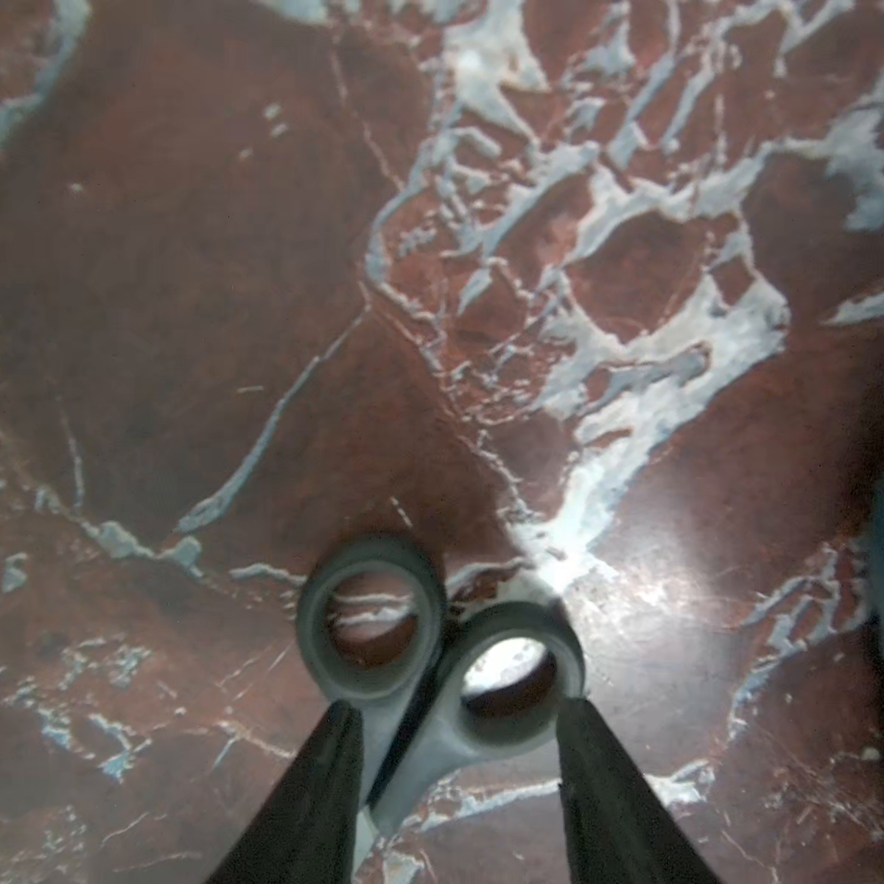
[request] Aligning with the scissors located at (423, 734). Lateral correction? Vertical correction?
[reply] left 0.8 cm, down 1.9 cm
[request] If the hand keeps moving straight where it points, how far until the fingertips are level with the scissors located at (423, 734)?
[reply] approx. 0.9 cm
